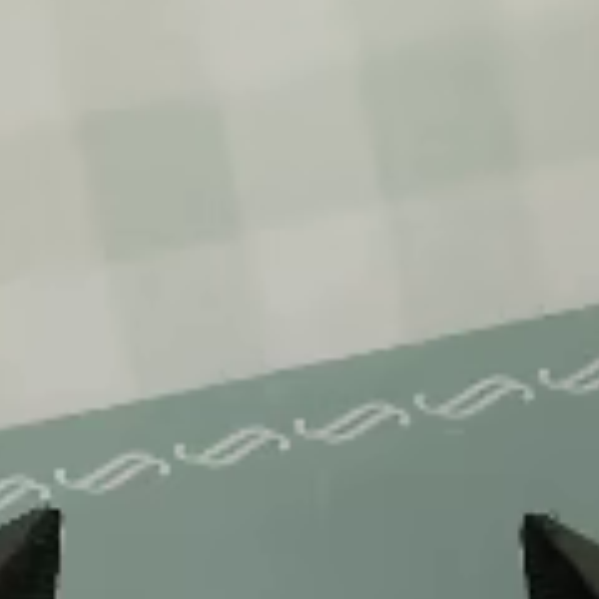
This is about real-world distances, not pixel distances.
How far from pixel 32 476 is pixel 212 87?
0.119 meters

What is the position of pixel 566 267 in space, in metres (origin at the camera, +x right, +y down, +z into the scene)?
(0.072, -0.009, 0.324)

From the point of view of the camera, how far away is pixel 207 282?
1.076 feet

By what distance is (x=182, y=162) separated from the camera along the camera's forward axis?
323mm

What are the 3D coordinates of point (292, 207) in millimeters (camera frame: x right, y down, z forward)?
(-2, -25, 324)

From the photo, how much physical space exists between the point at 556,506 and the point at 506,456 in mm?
20

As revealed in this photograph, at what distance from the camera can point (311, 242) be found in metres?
0.325

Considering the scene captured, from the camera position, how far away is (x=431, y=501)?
1.096 ft

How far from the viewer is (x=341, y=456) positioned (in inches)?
13.12

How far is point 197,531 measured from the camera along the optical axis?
1.106ft

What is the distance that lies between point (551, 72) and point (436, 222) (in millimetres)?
49

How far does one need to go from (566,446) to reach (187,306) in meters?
0.112

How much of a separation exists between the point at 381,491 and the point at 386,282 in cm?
5.9

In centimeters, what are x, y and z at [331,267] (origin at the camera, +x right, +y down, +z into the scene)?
(0.9, -0.9, 32.6)

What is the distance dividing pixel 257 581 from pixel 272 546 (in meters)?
0.011

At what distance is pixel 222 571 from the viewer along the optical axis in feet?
1.110

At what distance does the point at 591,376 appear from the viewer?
0.328 metres

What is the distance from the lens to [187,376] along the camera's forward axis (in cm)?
33.2
